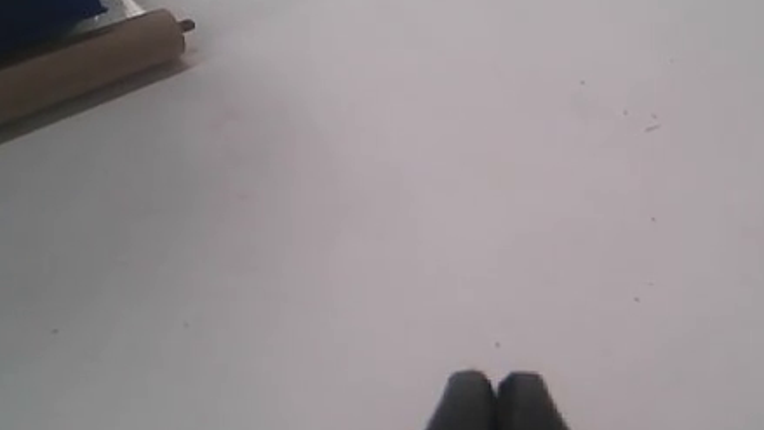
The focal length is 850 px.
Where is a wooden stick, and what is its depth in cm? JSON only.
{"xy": [53, 79], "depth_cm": 39.3}
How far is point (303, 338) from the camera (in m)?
0.33
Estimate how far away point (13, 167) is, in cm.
36.9
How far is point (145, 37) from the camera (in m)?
0.42
